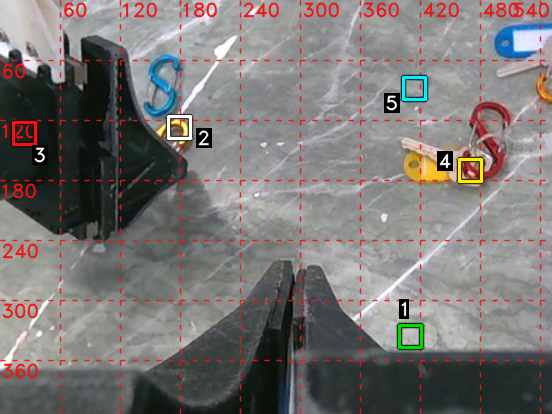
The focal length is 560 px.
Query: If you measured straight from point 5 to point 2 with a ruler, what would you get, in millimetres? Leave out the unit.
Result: 155
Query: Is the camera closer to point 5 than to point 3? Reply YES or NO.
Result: NO
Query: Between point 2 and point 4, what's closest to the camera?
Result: point 4
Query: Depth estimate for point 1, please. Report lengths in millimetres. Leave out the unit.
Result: 280
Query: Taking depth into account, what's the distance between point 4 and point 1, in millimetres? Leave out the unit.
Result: 97
